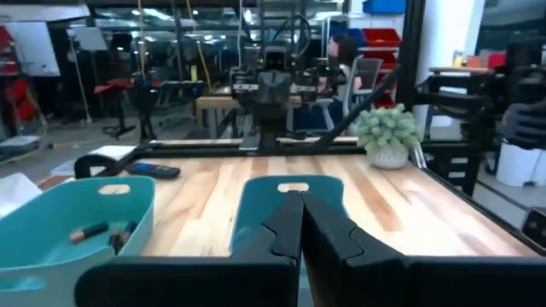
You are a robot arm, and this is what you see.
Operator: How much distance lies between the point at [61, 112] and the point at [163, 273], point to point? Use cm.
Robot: 557.0
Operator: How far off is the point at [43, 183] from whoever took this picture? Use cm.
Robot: 213.1
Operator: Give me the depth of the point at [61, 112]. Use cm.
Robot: 437.9
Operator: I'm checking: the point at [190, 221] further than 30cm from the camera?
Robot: Yes
